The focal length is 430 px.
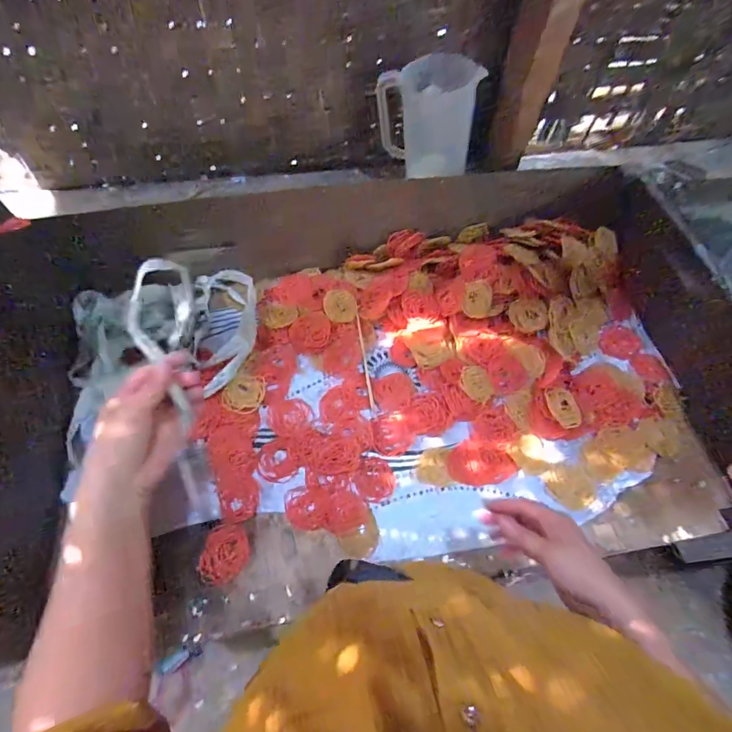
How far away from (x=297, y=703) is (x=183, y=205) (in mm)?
722

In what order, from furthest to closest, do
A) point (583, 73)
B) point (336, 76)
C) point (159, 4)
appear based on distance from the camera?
1. point (583, 73)
2. point (336, 76)
3. point (159, 4)

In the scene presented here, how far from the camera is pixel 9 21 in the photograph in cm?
54.6

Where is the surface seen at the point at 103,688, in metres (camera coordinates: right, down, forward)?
(-0.185, 0.227, 0.306)

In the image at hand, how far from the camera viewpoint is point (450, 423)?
654 millimetres

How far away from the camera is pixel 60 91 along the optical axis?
2.041 ft

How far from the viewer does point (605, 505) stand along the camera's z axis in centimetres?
60.3

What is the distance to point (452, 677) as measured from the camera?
0.250m

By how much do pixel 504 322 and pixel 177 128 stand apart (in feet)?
2.032

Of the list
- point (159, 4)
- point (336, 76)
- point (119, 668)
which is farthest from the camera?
point (336, 76)

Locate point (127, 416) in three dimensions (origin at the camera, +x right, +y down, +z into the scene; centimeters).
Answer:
(-19.1, 4.1, 34.8)

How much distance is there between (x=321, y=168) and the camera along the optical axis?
2.619 feet

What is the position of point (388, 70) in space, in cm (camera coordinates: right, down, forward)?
(3.4, -44.9, 66.0)

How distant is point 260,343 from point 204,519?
0.278m

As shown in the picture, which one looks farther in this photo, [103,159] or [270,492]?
[103,159]

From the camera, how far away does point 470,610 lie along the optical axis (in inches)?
12.04

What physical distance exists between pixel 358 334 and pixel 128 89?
49.1 centimetres

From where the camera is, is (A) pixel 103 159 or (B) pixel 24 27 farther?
(A) pixel 103 159

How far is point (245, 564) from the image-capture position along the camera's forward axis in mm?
560

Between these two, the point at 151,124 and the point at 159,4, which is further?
the point at 151,124

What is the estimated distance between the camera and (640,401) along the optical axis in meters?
0.670

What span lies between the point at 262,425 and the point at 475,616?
42.7cm

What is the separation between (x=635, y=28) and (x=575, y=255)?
354 mm
